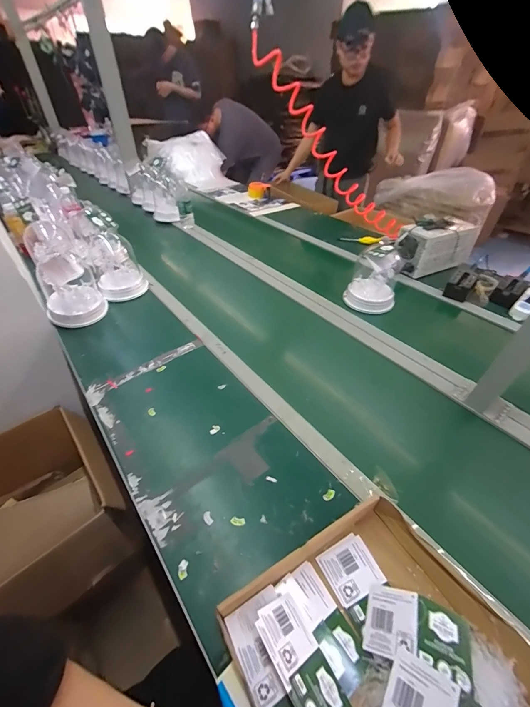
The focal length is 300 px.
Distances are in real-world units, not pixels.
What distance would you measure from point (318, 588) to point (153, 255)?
1.801 metres

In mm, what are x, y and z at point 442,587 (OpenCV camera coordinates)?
(239, 316, 399)

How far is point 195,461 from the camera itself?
0.551 metres

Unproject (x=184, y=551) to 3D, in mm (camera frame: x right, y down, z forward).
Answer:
(-122, 299, 447)

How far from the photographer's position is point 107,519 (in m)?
0.735

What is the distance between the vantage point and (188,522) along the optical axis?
1.568ft

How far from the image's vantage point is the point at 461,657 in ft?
1.097

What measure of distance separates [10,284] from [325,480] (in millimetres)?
859

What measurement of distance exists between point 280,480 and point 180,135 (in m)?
2.662

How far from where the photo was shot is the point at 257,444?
0.577 metres

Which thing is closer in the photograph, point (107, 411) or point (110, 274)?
point (107, 411)

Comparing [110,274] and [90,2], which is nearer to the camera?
[110,274]

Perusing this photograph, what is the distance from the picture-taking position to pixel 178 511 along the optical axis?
0.489 meters

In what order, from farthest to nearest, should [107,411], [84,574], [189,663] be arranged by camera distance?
1. [84,574]
2. [107,411]
3. [189,663]

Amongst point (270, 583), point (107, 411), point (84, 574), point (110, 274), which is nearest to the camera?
point (270, 583)

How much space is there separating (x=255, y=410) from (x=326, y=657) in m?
0.383

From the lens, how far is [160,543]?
454 millimetres

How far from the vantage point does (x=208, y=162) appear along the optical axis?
2148 mm

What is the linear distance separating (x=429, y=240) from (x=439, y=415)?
0.589m

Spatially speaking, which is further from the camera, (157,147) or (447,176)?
(157,147)

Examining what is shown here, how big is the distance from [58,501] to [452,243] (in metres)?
1.598

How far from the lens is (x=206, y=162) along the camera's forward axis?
7.020ft

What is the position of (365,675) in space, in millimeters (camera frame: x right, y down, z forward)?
(118, 378, 348)
